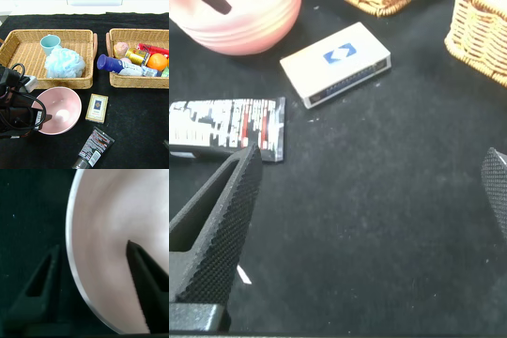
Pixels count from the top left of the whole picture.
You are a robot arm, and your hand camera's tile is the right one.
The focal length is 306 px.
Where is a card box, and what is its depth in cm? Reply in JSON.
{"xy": [336, 63], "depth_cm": 29.9}
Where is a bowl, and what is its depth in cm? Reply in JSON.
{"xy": [238, 23], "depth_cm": 27.7}
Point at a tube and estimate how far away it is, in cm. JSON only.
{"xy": [205, 127], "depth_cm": 26.7}
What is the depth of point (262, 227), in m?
0.246
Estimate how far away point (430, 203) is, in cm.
23.6
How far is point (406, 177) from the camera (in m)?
0.249
